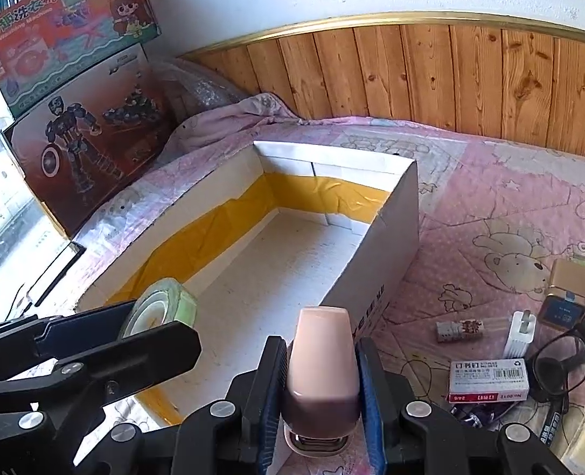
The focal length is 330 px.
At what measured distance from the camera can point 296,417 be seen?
9.1cm

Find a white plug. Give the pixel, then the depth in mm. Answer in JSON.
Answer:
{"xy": [520, 330], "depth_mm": 220}

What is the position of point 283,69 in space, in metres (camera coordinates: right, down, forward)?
(-0.026, -0.382, 0.687)

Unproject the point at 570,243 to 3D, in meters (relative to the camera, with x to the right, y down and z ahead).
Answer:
(0.343, 0.001, 0.304)

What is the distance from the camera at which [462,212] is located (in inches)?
15.62

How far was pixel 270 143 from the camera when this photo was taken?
0.41 meters

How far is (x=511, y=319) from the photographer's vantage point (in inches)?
10.43

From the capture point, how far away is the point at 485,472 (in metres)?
0.05

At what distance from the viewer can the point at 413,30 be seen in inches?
18.81

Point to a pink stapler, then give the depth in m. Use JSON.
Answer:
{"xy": [321, 364], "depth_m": 0.100}

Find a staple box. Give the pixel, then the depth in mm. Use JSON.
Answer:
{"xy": [489, 379], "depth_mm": 214}

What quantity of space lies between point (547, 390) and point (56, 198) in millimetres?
923

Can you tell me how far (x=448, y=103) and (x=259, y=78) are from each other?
1.452ft

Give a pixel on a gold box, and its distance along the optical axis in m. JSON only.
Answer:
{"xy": [565, 294], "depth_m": 0.221}

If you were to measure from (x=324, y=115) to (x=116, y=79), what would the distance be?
548 millimetres

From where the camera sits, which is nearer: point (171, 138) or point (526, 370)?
point (526, 370)

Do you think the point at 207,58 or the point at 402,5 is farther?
the point at 207,58

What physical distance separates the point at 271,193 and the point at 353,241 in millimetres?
140

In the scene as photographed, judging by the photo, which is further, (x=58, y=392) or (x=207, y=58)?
(x=207, y=58)

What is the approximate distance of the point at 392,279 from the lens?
31.5 cm

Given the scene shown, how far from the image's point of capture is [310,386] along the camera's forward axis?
92 millimetres
